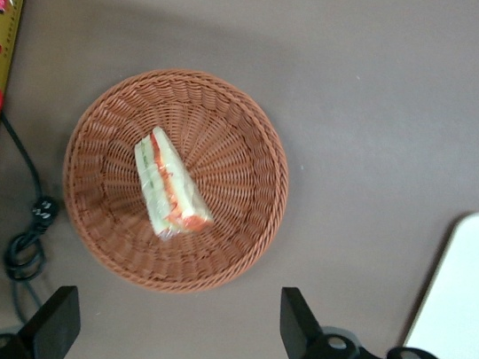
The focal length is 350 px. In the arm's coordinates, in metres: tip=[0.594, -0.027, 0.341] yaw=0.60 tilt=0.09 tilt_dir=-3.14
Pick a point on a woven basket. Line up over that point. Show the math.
Woven basket: at (226, 142)
Where the gripper would land: (214, 192)
Offset right in the image ≈ 0.017 m
Offset up in the image ≈ 0.069 m
Image right, in the arm's axes = (cos(yaw), sin(yaw)) = (cos(0.60), sin(0.60)) = (0.825, 0.565)
Image up, in the arm's axes = (-sin(yaw), cos(yaw)) = (-0.565, 0.825)
Move = offset right × image right + offset up × image up = 0.017 × (0.825, 0.565) + 0.069 × (-0.565, 0.825) = (-0.025, 0.067) m
Goal = tip + move = (0.594, -0.027) + (-0.025, 0.067) = (0.569, 0.040) m
Length of the move = √((-0.025)² + 0.067²) = 0.072 m
Lined up already (within 0.02 m)? 0.072 ≥ 0.02, so no
